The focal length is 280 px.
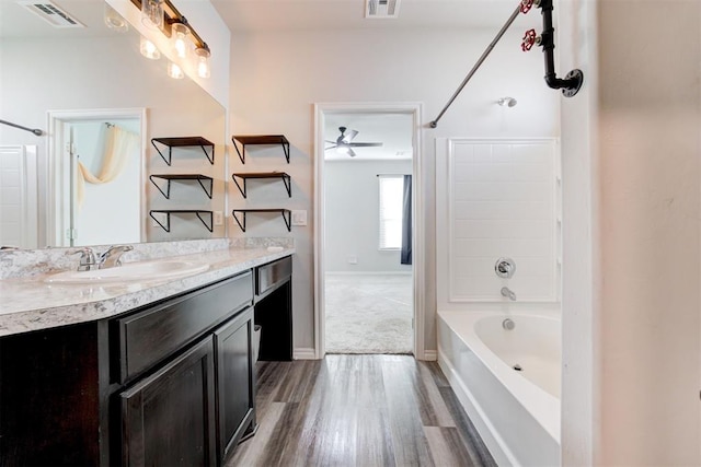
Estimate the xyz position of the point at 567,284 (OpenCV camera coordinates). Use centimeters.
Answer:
(55, 13, 70)

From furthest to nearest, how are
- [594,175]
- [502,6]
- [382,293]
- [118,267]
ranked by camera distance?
[382,293]
[502,6]
[118,267]
[594,175]

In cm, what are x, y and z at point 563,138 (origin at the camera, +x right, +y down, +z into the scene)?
(55, -25, 72)

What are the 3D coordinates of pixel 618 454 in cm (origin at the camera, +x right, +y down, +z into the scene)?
(59, 49, 62)

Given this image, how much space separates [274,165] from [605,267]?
2.02 meters

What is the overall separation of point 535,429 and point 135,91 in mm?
2223

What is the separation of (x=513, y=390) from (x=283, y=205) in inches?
70.7

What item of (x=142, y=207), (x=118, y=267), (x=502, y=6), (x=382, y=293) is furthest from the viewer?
(x=382, y=293)

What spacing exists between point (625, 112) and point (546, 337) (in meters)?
1.84

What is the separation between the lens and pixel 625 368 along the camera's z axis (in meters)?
0.61

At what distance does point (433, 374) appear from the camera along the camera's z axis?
1898 mm

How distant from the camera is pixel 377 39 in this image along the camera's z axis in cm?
213

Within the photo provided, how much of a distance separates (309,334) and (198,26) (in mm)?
2249

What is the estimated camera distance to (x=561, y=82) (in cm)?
67

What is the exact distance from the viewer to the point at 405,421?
4.71 ft

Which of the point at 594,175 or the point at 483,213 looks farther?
the point at 483,213

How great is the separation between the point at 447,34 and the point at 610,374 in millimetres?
2368

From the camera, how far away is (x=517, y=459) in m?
1.07

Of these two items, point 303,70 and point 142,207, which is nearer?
point 142,207

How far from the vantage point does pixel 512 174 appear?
2.12m

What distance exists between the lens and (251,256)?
4.75 feet

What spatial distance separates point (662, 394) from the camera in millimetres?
598
